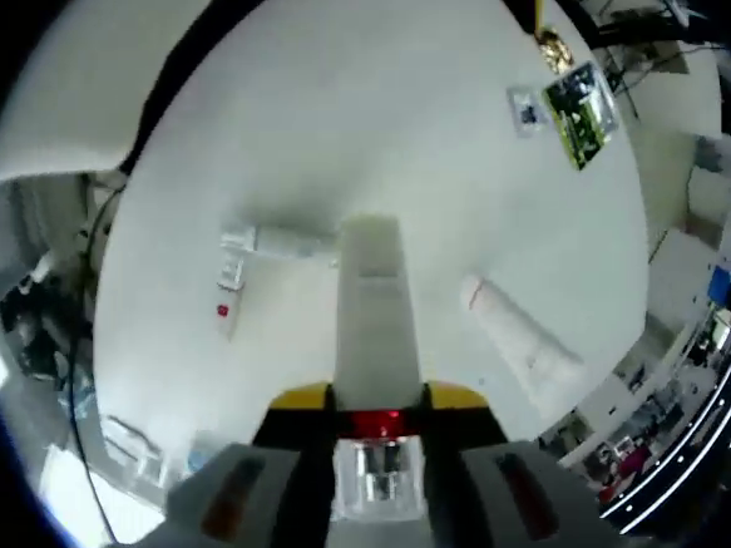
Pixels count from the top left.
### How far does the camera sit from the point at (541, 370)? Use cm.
The depth of the point at (541, 370) is 16.6 cm.

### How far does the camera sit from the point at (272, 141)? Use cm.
The depth of the point at (272, 141) is 21.1 cm.

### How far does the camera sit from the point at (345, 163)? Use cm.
The depth of the point at (345, 163) is 22.8 cm.

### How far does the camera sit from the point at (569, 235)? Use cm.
The depth of the point at (569, 235) is 28.6 cm.

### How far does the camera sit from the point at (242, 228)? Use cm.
The depth of the point at (242, 228) is 22.2 cm.

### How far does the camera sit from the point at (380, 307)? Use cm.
The depth of the point at (380, 307) is 12.3 cm.

